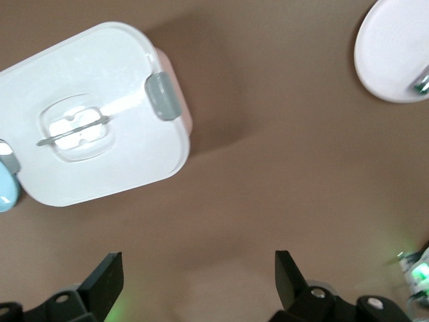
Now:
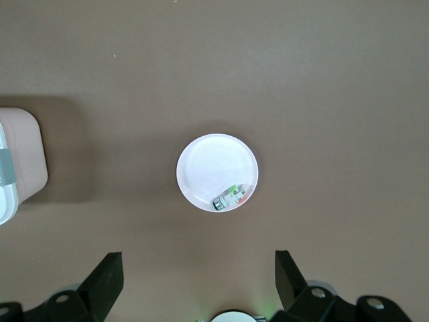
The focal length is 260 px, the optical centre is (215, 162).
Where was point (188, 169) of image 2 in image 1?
[366, 52]
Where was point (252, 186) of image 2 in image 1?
out of view
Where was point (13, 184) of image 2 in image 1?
[181, 117]
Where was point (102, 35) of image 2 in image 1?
out of view
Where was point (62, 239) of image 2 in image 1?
[220, 192]
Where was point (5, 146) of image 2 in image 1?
[162, 69]
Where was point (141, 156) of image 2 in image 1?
[297, 58]
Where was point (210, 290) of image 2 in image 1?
[415, 211]
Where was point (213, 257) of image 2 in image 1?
[415, 166]
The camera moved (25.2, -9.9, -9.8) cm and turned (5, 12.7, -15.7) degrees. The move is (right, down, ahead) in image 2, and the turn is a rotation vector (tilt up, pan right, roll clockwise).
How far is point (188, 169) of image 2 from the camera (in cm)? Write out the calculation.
Match in image 1: (366, 52)
Lens distortion: small
With the camera's turn undone = (366, 52) rotated by (-5, -12.7, 15.7) degrees = (312, 119)
Disparity in x = 312 - 188 = 124 px
Pixels from centre = 312 - 215 = 97 px
Depth = (focal length * move right - pixels from centre * move ahead) / disparity = (260 * 25.2 - 97 * (-9.8)) / 124 = (6552 - (-950.6)) / 124 = 7502.6 / 124 = 60.5 cm
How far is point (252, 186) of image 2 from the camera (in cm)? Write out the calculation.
Match in image 1: out of view, so can't triangulate
Estimated depth: about 59.3 cm
